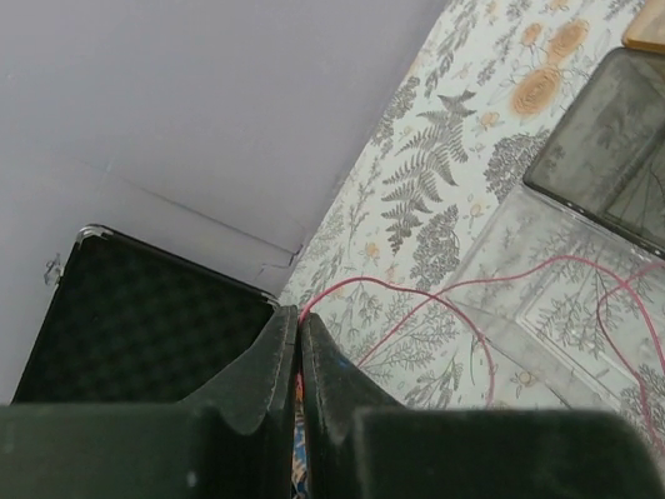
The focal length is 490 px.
Pixel <298, 153> appears at a camera distance of 53.8 cm.
The straight-line distance between pixel <159, 9> and pixel <298, 153> is 19.3 cm.
The distance from the camera to pixel <118, 96> comes out to 44.4 cm.
The estimated distance from pixel <258, 243> to pixel <274, 41> is 21.7 cm.
